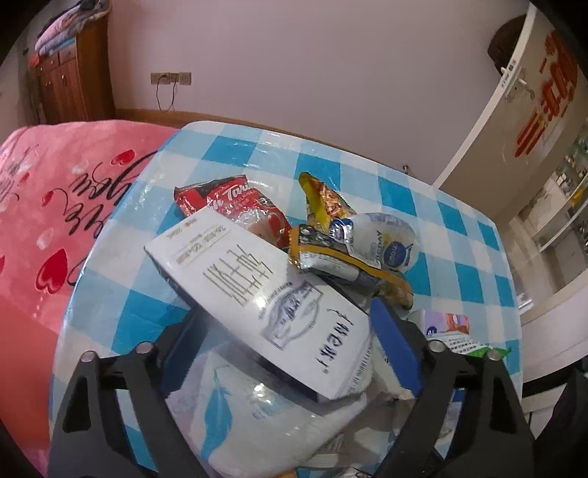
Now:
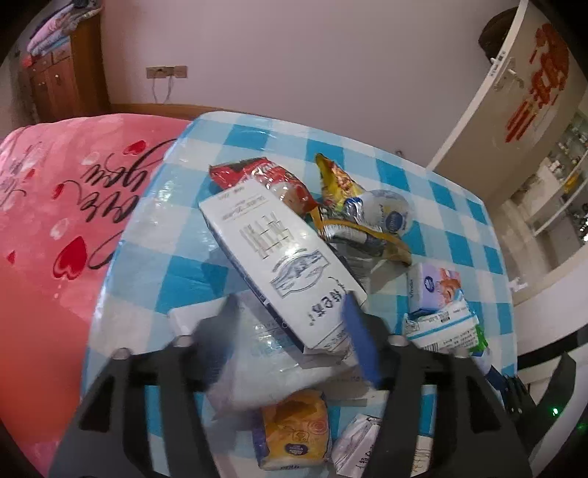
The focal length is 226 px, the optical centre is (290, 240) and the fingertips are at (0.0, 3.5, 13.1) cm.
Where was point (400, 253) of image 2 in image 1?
[400, 295]
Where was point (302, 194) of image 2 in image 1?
[278, 226]
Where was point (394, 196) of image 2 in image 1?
[397, 223]
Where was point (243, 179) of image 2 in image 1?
[208, 205]
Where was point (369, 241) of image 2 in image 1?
[362, 279]
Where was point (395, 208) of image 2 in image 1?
[397, 237]
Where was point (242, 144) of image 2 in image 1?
[222, 159]
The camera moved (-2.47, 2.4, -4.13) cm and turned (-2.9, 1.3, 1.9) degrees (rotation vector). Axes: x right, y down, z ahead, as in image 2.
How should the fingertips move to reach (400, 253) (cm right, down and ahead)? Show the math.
In image 1: (400, 295)
Lens distortion: too large to triangulate
Depth ~ 21.0 cm
Right of the camera ~ 11.1 cm
Down from the camera ~ 1.3 cm
Offset = (right, down, depth) - fingertips = (11.1, 1.3, 21.0) - (0.0, 3.5, 13.1) = (11.1, -2.2, 7.9) cm
Between the fingers? no
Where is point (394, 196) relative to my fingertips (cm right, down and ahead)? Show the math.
In image 1: (397, 223)
Lens distortion: too large to triangulate
Depth ~ 22.2 cm
Right of the camera ~ 11.1 cm
Down from the camera ~ -4.7 cm
Offset = (right, down, depth) - fingertips = (11.1, -4.7, 22.2) - (0.0, 3.5, 13.1) = (11.1, -8.2, 9.1) cm
Between the fingers? no
